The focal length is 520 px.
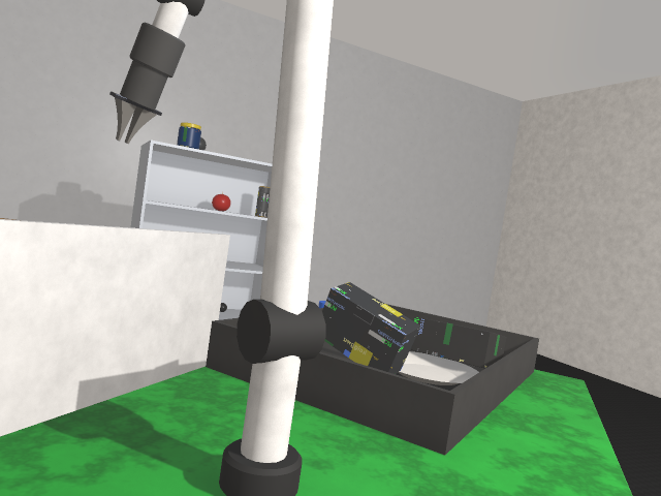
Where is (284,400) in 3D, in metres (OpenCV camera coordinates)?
(-0.041, 0.137, 0.465)

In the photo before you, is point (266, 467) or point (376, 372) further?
point (376, 372)

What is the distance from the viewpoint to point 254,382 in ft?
1.53

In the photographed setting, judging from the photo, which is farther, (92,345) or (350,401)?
(92,345)

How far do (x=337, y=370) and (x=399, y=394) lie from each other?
0.306 ft

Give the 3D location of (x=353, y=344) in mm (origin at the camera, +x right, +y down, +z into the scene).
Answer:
(40, 164, 878)

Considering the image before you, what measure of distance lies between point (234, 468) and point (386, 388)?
10.32 inches

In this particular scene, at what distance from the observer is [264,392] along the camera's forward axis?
0.46 metres

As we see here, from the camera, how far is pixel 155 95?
33.53 inches

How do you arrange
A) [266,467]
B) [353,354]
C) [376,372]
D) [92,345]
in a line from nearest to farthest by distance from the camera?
1. [266,467]
2. [376,372]
3. [353,354]
4. [92,345]

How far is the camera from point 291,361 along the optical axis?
46.4 cm

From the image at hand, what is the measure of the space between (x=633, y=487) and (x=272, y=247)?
2440 mm

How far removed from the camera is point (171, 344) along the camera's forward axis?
4.258 feet

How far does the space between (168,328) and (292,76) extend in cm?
95.6

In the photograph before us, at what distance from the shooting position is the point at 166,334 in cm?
127.2

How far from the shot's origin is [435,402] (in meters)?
0.63

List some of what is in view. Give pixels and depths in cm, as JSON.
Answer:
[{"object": "plate", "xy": [435, 370], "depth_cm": 99.3}, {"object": "box", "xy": [459, 343], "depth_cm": 99.4}]

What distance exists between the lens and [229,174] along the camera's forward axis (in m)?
2.37
